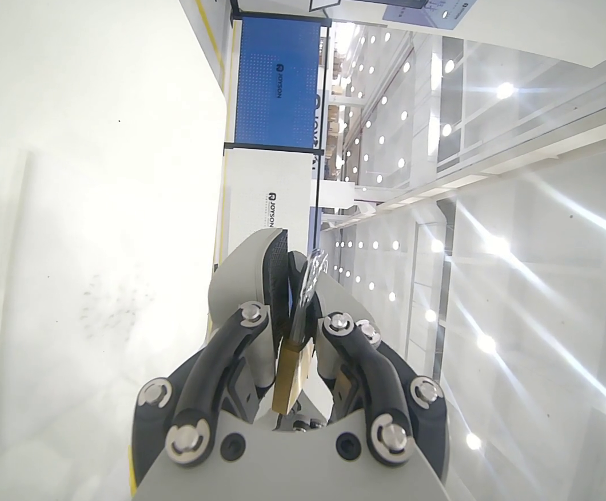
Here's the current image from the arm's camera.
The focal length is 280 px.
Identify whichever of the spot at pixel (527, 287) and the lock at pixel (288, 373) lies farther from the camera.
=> spot at pixel (527, 287)
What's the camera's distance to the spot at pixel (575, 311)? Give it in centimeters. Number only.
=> 315
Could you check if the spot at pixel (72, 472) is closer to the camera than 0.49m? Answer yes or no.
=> Yes.
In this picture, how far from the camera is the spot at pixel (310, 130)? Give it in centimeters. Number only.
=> 294
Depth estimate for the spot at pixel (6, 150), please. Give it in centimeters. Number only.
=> 15
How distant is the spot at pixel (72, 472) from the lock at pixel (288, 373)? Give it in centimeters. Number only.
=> 28
